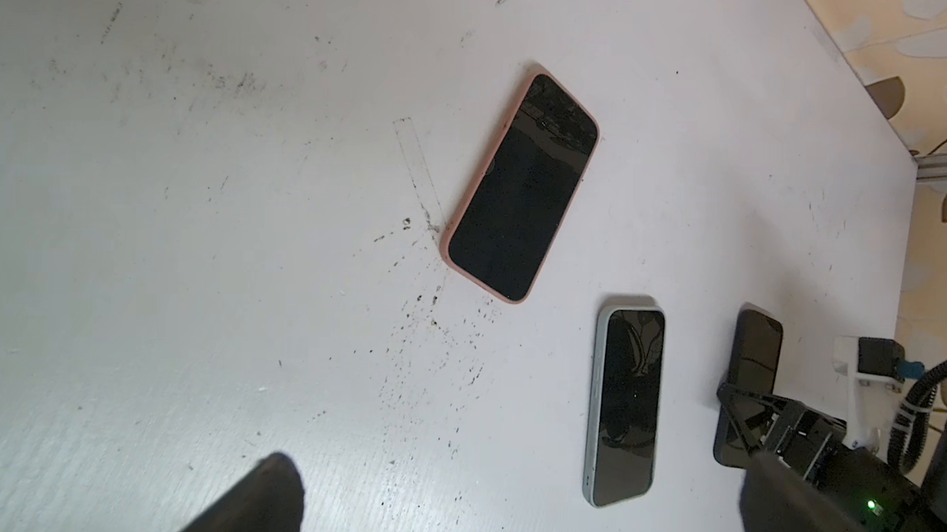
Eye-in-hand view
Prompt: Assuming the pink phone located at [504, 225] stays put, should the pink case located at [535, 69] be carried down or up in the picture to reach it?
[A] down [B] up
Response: A

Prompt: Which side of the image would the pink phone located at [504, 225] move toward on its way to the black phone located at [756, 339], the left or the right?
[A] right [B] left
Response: A

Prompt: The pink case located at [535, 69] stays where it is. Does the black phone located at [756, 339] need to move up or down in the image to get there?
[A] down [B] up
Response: B

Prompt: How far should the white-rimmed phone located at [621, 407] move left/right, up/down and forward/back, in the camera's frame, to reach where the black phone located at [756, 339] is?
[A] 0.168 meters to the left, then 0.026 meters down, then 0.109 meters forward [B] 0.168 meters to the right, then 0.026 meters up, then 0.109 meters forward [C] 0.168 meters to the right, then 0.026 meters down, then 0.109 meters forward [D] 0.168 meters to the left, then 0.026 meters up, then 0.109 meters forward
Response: B

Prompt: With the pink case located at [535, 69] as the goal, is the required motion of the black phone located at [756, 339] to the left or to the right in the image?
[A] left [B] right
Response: A

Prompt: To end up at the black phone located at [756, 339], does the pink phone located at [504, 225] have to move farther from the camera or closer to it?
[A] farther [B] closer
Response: A

